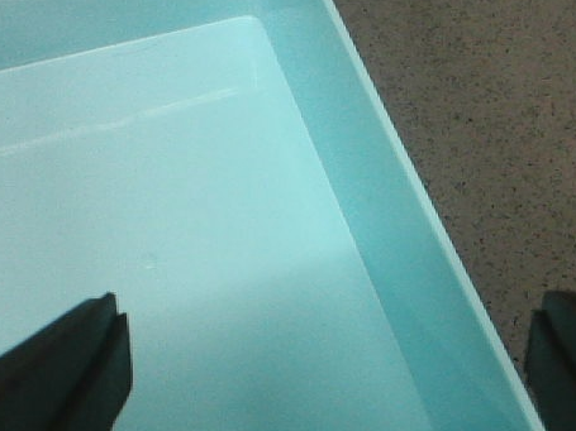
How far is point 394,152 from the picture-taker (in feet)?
0.84

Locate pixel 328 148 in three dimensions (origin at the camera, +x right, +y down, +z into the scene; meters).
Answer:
(0.023, -0.037, 0.344)

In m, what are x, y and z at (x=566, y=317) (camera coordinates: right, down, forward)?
(0.043, 0.016, 0.093)

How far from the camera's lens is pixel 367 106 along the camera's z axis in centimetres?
27.0

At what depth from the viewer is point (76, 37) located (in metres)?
0.39

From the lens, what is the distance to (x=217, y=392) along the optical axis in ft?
1.02

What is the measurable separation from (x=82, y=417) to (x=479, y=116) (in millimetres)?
339

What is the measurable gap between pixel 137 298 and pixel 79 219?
0.06 metres

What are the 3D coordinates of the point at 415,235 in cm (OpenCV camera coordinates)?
(5.4, 0.9, 25.8)

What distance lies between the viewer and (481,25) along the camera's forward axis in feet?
1.36

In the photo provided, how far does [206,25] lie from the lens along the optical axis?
16.09 inches

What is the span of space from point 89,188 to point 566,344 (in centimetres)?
30.8

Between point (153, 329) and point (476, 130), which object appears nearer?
point (153, 329)

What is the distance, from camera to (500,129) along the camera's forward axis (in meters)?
0.38

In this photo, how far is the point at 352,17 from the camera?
41.7 cm

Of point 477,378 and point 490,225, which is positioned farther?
point 490,225

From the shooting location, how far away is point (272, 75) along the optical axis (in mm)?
394

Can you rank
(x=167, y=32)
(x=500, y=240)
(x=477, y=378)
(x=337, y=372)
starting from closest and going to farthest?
(x=477, y=378) → (x=337, y=372) → (x=500, y=240) → (x=167, y=32)

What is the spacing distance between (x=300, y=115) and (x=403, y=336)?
0.492ft

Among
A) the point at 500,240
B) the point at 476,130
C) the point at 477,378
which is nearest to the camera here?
the point at 477,378

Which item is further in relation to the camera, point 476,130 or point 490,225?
point 476,130

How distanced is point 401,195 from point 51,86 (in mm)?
239

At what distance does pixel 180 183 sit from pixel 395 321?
144 millimetres
